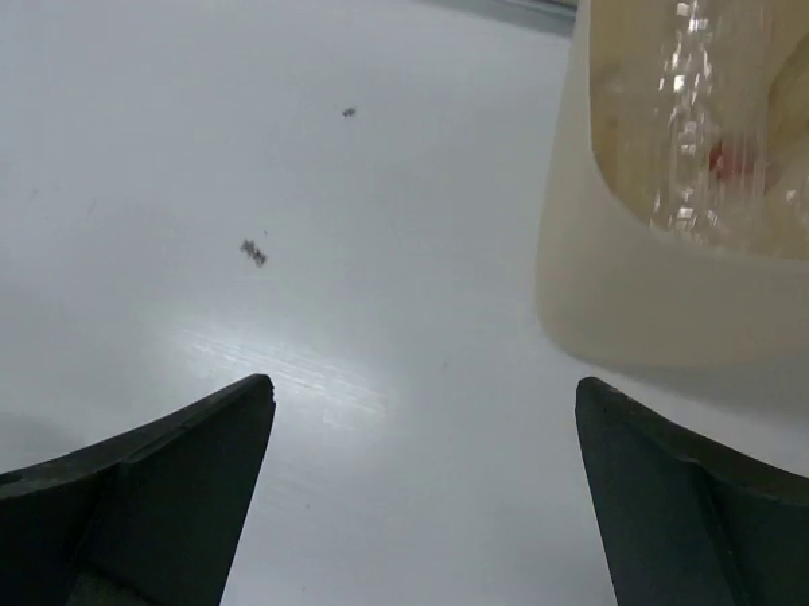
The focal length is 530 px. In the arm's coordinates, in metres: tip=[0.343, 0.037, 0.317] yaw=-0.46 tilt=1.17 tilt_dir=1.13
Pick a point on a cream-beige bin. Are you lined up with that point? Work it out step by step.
Cream-beige bin: pixel (636, 290)
Going straight down, the gripper lands at: (454, 448)
Error right in the picture ≈ 0.095 m
Error up in the picture ≈ 0.064 m
Picture right, in the arm's axes = (cos(yaw), sin(yaw)) = (cos(-0.46), sin(-0.46)) = (0.896, -0.444)
Picture up, in the arm's axes = (-sin(yaw), cos(yaw)) = (0.444, 0.896)
Move = error right × picture right + error up × picture up = 0.095 × (0.896, -0.444) + 0.064 × (0.444, 0.896) = (0.114, 0.015) m
New position = tip + move = (0.343, 0.037) + (0.114, 0.015) = (0.457, 0.052) m
Distance to move = √(0.114² + 0.015²) = 0.115 m
Lined up (within 0.02 m)? 0.115 ≥ 0.02, so no
